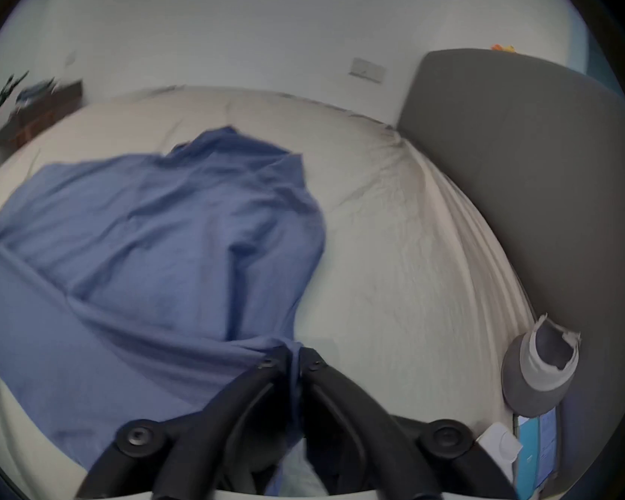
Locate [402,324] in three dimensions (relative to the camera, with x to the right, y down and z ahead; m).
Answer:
(0.083, 0.067, 0.176)

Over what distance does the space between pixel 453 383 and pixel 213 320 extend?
0.214 metres

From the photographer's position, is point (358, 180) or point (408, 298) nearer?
point (408, 298)

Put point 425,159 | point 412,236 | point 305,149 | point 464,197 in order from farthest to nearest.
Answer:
point 425,159
point 464,197
point 305,149
point 412,236

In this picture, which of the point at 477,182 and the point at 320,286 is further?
the point at 477,182

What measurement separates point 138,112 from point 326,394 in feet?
2.905

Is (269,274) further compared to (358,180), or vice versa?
(358,180)

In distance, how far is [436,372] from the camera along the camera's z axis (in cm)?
14.8

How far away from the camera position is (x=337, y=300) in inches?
7.00

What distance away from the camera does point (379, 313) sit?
7.04 inches

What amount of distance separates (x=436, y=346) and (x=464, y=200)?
459 millimetres

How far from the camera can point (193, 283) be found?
5.81 inches

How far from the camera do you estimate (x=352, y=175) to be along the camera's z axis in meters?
0.360

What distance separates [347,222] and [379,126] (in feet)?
2.734

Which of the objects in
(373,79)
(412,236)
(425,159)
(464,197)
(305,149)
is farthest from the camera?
(373,79)

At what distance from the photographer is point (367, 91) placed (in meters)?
0.895

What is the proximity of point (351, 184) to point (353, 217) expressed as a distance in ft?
0.301

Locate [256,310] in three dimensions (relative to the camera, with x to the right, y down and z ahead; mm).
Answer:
(-41, 45, 150)

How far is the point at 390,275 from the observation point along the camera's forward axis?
21.4cm

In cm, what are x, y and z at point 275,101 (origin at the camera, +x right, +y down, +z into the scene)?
(-14.0, -60.9, 72.8)

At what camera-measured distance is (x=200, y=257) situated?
6.48 inches

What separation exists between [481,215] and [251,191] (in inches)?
20.29

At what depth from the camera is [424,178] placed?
484 millimetres
